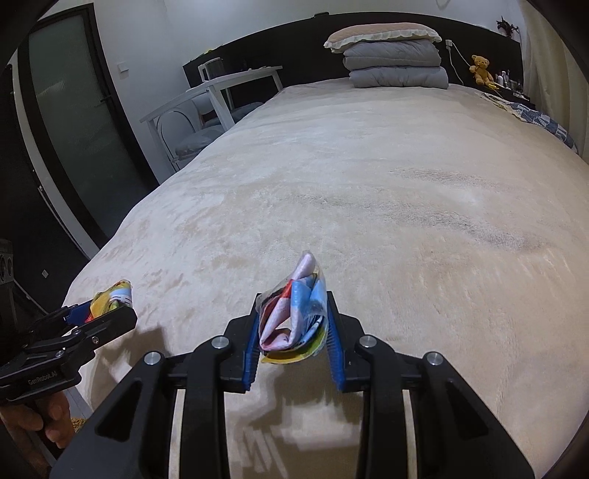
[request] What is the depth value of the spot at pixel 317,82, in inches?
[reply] about 53.2 inches
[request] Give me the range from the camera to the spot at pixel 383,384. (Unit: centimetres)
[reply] about 5.5 centimetres
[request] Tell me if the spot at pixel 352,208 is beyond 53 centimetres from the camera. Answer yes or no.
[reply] no
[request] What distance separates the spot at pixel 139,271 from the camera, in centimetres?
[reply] about 26.5 centimetres
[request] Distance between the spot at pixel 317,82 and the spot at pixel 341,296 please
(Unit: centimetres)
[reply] about 171.4 centimetres
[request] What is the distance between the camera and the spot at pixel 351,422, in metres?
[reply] about 0.112 metres
